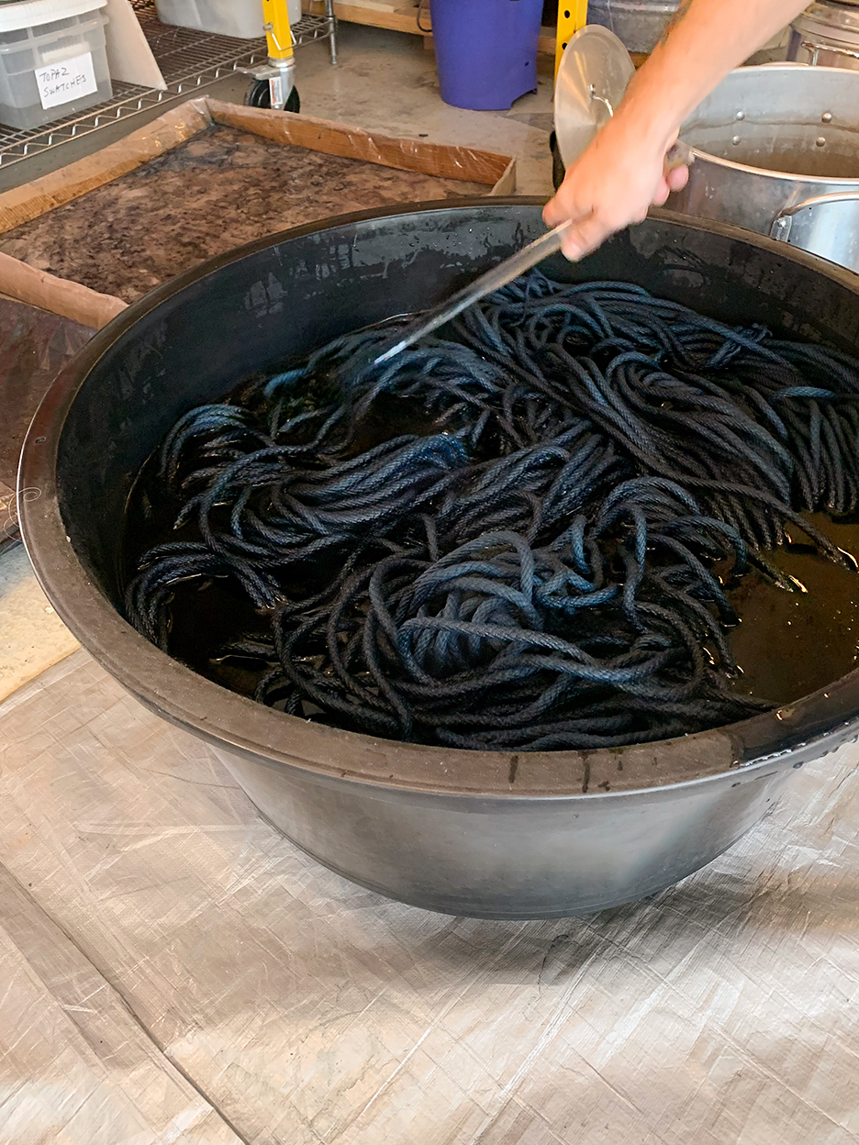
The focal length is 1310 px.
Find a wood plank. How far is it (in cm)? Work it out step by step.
Location: (366, 143)
Endpoints: (208, 111), (508, 173)
Size in the image = √((508 − 208)² + (173 − 111)²) = 306 px
Real size ≈ 64.6 cm
Distance = focal length × real size ÷ size in the image = 1310 × 64.6 ÷ 306 = 276.6 cm
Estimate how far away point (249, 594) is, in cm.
166.4
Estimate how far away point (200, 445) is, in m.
1.848
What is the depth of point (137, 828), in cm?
174.1
